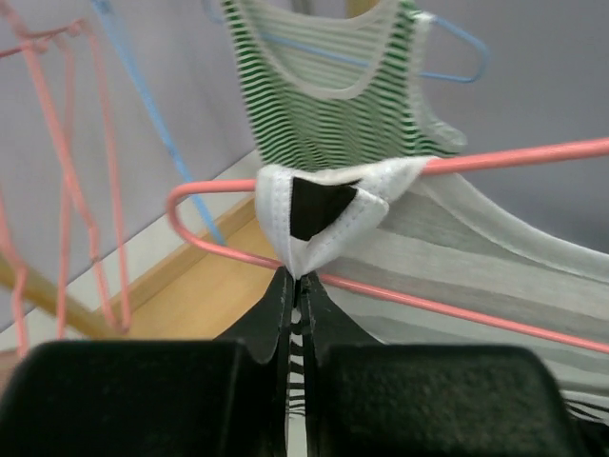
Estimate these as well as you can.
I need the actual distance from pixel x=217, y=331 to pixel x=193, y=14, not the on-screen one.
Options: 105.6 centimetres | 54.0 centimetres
54.0 centimetres
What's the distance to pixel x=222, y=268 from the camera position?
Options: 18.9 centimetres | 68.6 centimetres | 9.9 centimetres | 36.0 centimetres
68.6 centimetres
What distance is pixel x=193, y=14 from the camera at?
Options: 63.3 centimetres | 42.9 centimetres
63.3 centimetres
